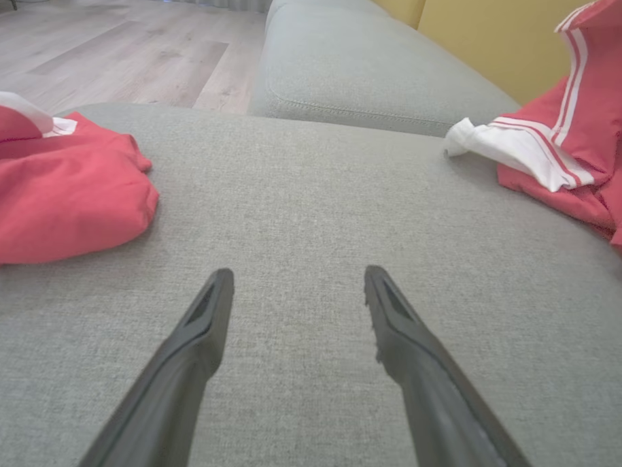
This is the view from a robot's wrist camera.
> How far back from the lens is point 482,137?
30.2 cm.
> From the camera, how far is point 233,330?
16.4 cm.
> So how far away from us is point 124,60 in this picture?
158.2 cm.
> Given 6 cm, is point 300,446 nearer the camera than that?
No.
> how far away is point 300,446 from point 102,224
14.1 cm.
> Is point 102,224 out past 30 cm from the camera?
No.
